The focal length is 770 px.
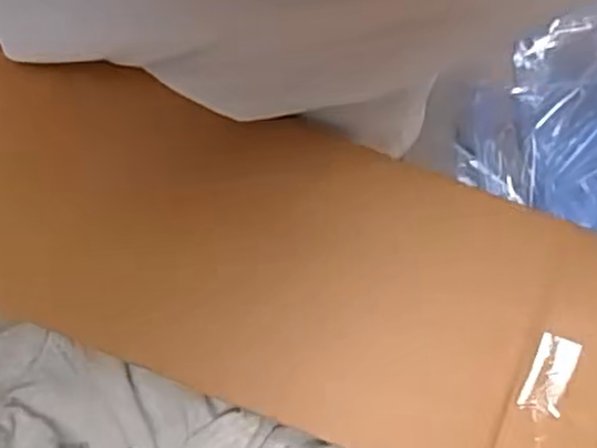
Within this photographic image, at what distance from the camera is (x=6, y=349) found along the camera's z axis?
17.44 inches

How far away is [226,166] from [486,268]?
0.16 meters

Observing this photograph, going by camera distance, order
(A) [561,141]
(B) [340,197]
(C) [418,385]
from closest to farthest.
(C) [418,385] < (B) [340,197] < (A) [561,141]

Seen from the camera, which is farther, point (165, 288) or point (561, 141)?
point (561, 141)

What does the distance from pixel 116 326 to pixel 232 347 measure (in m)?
0.07

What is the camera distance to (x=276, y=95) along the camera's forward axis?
0.43 metres

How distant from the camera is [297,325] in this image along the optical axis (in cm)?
42.1

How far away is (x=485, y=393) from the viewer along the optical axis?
41.4cm

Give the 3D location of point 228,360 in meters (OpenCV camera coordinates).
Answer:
(-0.038, 0.076, 0.419)

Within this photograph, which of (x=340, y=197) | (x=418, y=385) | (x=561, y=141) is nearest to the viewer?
(x=418, y=385)

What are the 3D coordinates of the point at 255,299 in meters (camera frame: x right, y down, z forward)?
(-0.024, 0.043, 0.433)

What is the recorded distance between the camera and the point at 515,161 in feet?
4.70

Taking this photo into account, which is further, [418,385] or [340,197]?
[340,197]

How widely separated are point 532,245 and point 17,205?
297 millimetres

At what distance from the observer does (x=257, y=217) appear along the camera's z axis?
0.45 meters

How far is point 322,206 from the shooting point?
447 mm

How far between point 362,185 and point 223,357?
4.94 inches

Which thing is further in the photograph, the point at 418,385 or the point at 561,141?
the point at 561,141

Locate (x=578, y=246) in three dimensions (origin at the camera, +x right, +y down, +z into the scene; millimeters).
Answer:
(162, 14, 447)

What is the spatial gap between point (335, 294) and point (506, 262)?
101 mm

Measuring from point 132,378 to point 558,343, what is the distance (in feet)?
0.79

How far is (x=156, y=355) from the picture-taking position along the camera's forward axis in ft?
1.38

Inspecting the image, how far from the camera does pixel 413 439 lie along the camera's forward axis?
1.291ft
